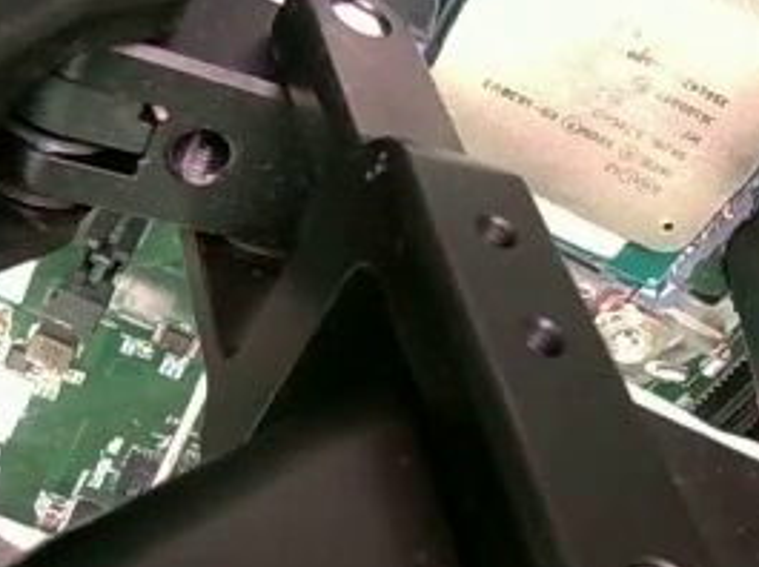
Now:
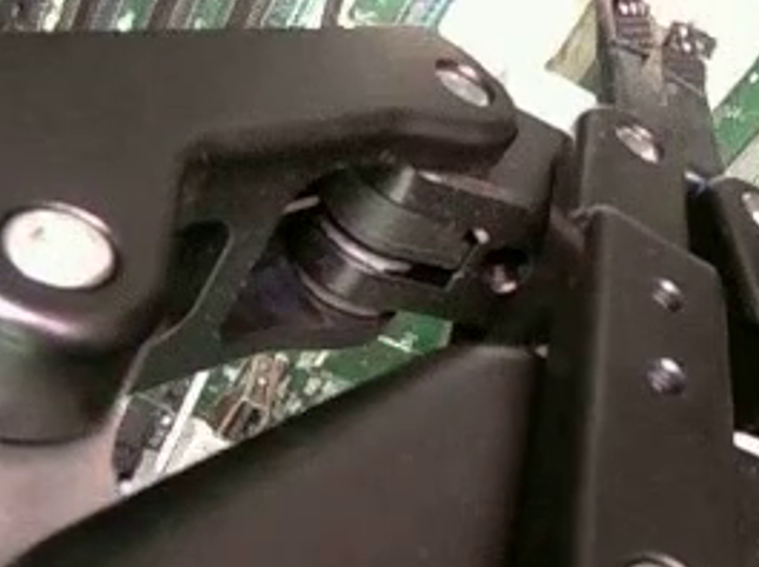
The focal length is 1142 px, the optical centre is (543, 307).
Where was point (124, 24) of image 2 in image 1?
hidden
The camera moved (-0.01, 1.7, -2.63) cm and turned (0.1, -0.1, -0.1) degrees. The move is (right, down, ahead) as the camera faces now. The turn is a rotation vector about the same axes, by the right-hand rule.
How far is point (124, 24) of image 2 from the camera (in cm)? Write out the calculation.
Match in image 1: hidden, so can't triangulate
Depth by eye: about 17.4 cm
